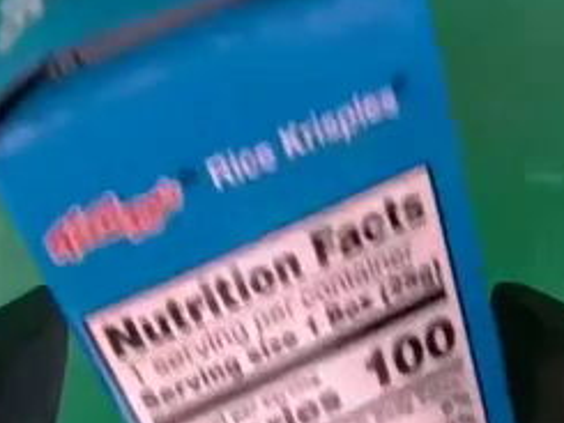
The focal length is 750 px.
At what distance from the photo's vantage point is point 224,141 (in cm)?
7.0

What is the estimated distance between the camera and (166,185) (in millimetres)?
70

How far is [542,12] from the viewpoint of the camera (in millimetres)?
154

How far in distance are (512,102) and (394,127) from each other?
0.316 feet

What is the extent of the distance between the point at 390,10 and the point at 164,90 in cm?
2.2

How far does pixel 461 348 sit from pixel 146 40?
5.0 centimetres

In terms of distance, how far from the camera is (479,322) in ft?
0.287

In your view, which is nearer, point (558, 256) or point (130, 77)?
point (130, 77)

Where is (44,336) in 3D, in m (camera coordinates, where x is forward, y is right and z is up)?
(0.093, -0.030, -0.016)

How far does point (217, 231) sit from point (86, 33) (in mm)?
24

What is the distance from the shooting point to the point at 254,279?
0.252ft

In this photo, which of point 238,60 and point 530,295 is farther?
point 530,295

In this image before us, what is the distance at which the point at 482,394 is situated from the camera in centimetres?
9.2

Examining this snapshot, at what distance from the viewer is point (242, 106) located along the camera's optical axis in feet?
0.227

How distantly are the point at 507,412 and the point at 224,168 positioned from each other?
5.0 cm

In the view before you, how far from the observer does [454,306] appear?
8.5cm

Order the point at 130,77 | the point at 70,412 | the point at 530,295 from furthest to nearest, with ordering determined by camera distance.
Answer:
the point at 70,412
the point at 530,295
the point at 130,77

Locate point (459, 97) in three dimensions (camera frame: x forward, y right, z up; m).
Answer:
(0.157, 0.036, 0.024)

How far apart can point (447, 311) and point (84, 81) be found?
4.7cm

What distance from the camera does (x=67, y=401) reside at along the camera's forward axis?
0.541 ft

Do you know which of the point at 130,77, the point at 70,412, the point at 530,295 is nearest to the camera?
the point at 130,77

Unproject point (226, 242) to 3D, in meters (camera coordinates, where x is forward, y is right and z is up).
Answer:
(0.074, -0.006, -0.003)

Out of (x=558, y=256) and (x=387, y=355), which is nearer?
(x=387, y=355)
